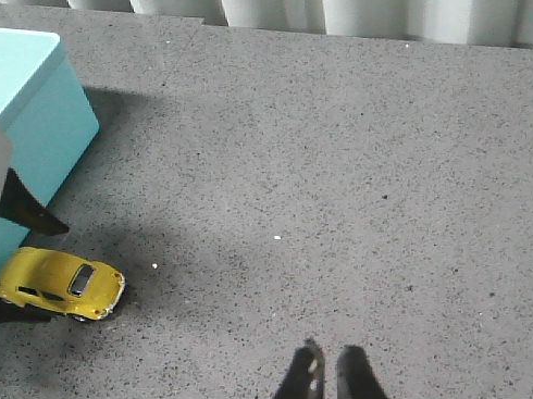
<question>Does moving the blue box at x=26, y=86 to the image centre require decreasing its x-coordinate?
A. yes
B. no</question>
<answer>B</answer>
<question>Suppose another picture is butted against this photo's right edge. Is the blue box at x=26, y=86 nearer that shared border than the opposite edge?
A. no
B. yes</question>
<answer>A</answer>
<question>Where would the yellow beetle land, bottom or top, once the image is given a quarter-turn clockwise?
A. bottom
B. top</question>
<answer>B</answer>
